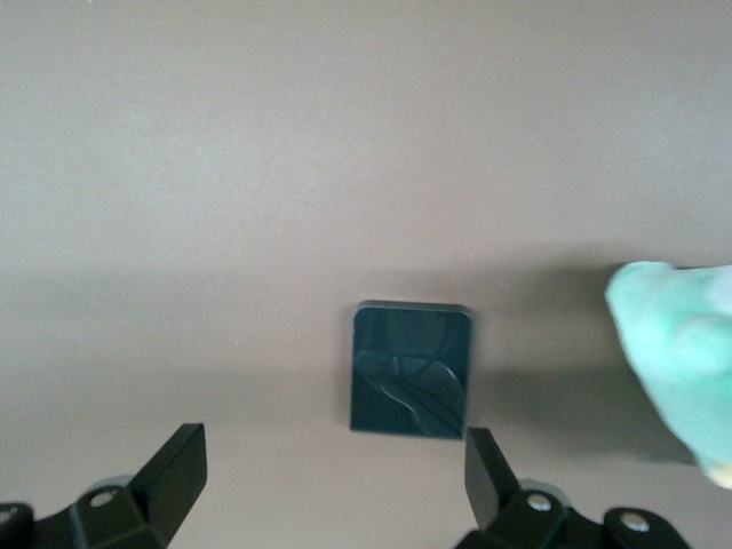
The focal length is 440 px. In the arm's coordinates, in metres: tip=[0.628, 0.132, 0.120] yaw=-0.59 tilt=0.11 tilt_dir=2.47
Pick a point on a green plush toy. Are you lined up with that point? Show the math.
Green plush toy: pixel (675, 353)
Spot straight below the gripper: (370, 352)
Offset right in the image ≈ 0.139 m
Offset up in the image ≈ 0.022 m
Image right, in the arm's axes = (cos(yaw), sin(yaw)) = (cos(-0.59), sin(-0.59)) = (0.831, -0.556)
Image up, in the arm's axes = (-sin(yaw), cos(yaw)) = (0.556, 0.831)
Move = offset right * image right + offset up * image up = 0.139 * (0.831, -0.556) + 0.022 * (0.556, 0.831) = (0.128, -0.059) m
New position = tip + move = (0.628, 0.132) + (0.128, -0.059) = (0.756, 0.073) m
Length of the move = sqrt(0.128^2 + (-0.059)^2) = 0.141 m
Lined up (within 0.02 m)? 0.141 >= 0.02, so no
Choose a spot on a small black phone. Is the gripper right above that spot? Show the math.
Small black phone: pixel (410, 367)
Spot straight below the gripper: (370, 352)
Offset right in the image ≈ 0.025 m
Offset up in the image ≈ -0.009 m
Image right, in the arm's axes = (cos(yaw), sin(yaw)) = (cos(-0.59), sin(-0.59)) = (0.831, -0.556)
Image up, in the arm's axes = (-sin(yaw), cos(yaw)) = (0.556, 0.831)
Move = offset right * image right + offset up * image up = 0.025 * (0.831, -0.556) + (-0.009) * (0.556, 0.831) = (0.016, -0.021) m
New position = tip + move = (0.628, 0.132) + (0.016, -0.021) = (0.644, 0.111) m
Length of the move = sqrt(0.016^2 + (-0.021)^2) = 0.026 m
Lined up (within 0.02 m)? 0.026 >= 0.02, so no
